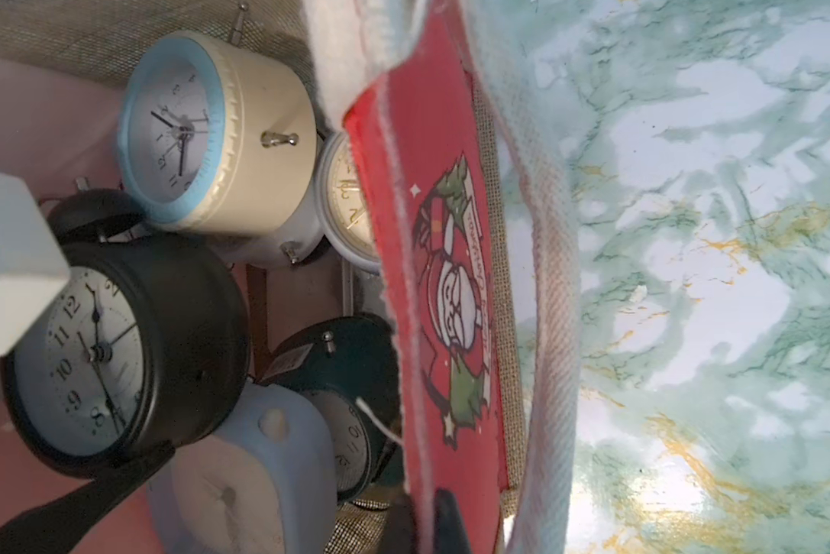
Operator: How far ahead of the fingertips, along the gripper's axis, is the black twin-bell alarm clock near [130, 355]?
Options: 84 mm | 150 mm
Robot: 84 mm
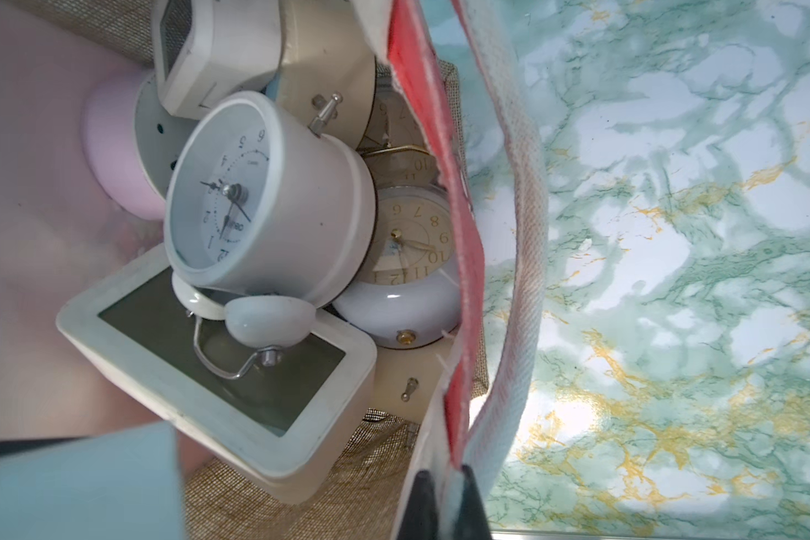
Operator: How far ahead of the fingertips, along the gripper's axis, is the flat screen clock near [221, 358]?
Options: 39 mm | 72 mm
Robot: 72 mm
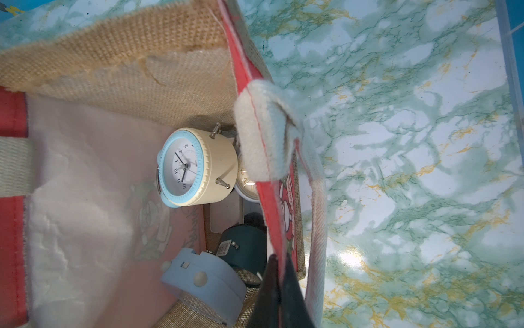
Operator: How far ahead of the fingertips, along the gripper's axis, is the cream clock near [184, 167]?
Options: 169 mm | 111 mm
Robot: 111 mm
